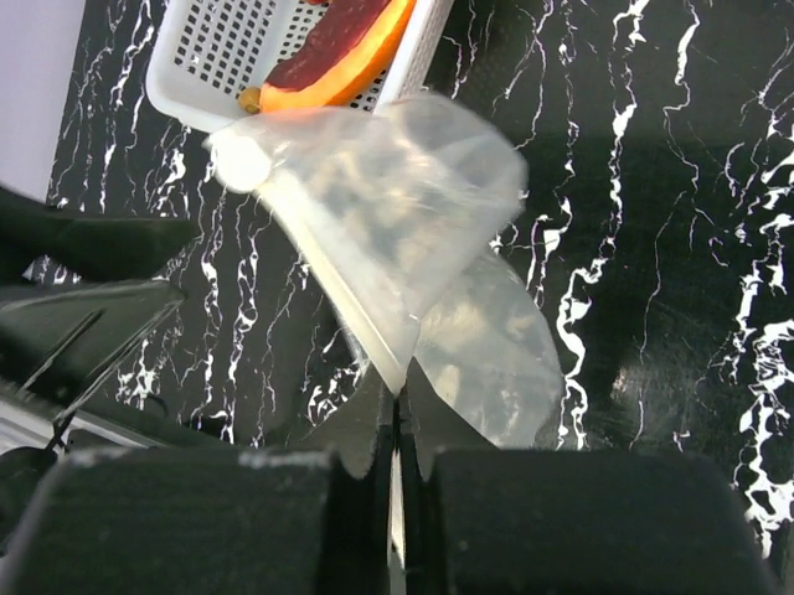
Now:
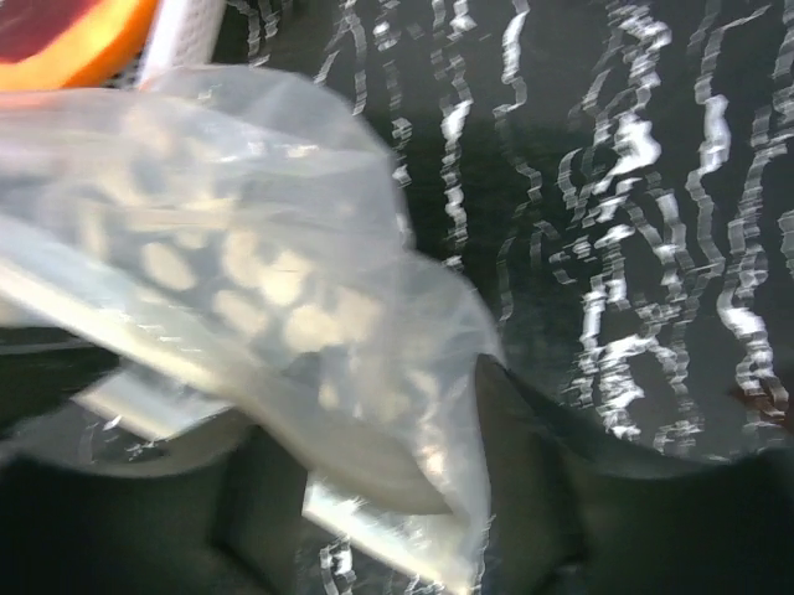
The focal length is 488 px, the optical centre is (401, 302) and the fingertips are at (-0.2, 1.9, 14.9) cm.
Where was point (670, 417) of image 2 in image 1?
out of view
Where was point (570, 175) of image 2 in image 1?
[729, 168]
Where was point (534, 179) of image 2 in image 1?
[695, 170]
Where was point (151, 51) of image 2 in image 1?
[387, 79]
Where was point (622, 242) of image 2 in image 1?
[781, 231]
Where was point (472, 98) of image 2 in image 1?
[636, 103]
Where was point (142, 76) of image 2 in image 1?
[377, 99]
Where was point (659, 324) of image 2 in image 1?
out of view
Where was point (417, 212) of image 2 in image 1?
[580, 199]
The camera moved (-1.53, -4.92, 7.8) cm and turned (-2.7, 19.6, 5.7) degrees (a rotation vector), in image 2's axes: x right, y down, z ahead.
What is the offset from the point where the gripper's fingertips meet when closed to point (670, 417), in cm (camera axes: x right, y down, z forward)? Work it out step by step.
In image 1: out of view, so can't triangulate
Depth ≈ 33.0 cm
Right of the camera ≈ 18.4 cm
Down from the camera ≈ 7.8 cm
From the fingertips = (right, down, depth) - fingertips = (18.4, 7.8, 33.0) - (-0.2, 1.9, 14.9) = (18.6, 5.9, 18.1) cm
Would the fingertips close on that exact spot? no
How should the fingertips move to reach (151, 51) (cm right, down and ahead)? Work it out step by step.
In image 1: (387, 79)
Lens distortion: too large to triangulate
Depth ≈ 24.3 cm
Right of the camera ≈ -12.6 cm
Down from the camera ≈ -12.7 cm
From the fingertips = (right, down, depth) - fingertips = (-12.6, -12.7, 24.3) - (-0.2, 1.9, 14.9) = (-12.4, -14.6, 9.4) cm
Would the fingertips close on that exact spot? no
